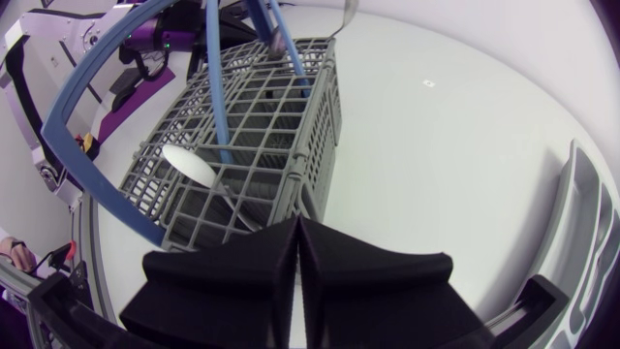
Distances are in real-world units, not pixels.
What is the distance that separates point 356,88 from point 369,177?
0.538 ft

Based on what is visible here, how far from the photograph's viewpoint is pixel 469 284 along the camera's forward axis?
138 millimetres

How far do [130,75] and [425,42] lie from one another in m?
1.16

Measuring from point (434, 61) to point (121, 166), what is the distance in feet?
2.24

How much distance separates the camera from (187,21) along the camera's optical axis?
0.21 meters

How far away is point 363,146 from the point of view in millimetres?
259

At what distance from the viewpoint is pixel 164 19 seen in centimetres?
19.7

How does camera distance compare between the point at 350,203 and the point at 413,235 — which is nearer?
the point at 413,235

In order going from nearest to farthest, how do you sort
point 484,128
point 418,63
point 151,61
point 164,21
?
point 164,21
point 484,128
point 418,63
point 151,61

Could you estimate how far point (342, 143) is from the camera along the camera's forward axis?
0.881ft

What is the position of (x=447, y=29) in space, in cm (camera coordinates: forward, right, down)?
(39.8, 37.8, -34.7)

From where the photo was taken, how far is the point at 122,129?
1.534 feet

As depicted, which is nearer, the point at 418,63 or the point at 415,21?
the point at 418,63

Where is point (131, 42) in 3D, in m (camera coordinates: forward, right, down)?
(0.200, -0.233, -0.167)

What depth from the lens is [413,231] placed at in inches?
7.36

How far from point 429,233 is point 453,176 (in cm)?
7.6

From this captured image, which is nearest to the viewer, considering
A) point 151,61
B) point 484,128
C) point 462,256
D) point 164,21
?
point 462,256

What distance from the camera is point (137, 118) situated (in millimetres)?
470

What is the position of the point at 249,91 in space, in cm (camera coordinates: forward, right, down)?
(17.6, -4.4, -6.1)

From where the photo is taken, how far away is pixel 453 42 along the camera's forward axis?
0.38 metres

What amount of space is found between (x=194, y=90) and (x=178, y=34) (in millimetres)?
102

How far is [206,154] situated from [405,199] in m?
0.19

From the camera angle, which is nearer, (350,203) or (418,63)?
(350,203)
